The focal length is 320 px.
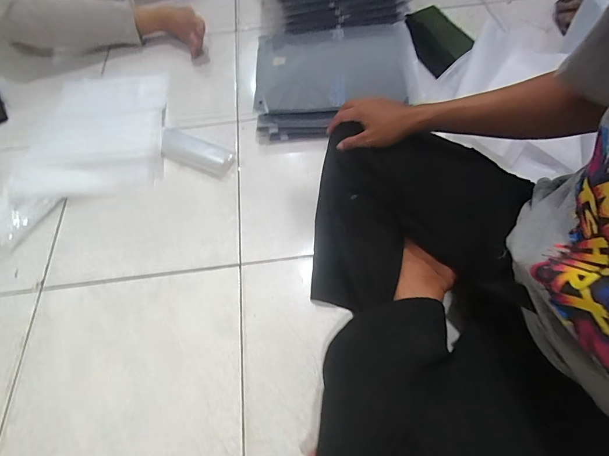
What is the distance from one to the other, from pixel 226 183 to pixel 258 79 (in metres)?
0.271

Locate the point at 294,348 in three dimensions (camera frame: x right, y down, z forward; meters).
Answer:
(-0.017, 0.213, 0.573)

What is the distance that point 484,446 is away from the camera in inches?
16.27

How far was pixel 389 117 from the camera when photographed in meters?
0.535

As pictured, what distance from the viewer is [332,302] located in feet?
1.975

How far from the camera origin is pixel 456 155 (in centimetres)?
55.8

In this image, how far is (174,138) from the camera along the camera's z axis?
79.8 cm

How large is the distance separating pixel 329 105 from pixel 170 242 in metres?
0.477

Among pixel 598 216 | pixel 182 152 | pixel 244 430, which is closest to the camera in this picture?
pixel 598 216

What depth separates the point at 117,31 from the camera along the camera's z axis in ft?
3.208

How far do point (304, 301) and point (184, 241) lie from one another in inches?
11.36

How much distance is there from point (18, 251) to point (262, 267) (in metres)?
0.530

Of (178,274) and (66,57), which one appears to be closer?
(178,274)

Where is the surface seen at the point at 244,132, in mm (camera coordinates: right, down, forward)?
(-152, -244, 826)

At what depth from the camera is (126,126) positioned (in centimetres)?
80.2

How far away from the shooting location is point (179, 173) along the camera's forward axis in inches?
29.76

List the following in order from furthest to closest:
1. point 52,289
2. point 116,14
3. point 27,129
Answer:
1. point 116,14
2. point 27,129
3. point 52,289

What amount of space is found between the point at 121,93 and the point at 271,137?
0.442 m

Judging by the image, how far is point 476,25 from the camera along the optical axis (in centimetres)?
100.6

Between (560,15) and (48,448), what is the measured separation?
1.548m

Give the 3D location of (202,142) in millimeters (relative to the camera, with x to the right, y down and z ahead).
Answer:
(-250, -209, 793)

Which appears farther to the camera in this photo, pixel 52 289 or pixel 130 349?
pixel 52 289

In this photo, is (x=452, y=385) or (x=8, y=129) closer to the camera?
(x=452, y=385)
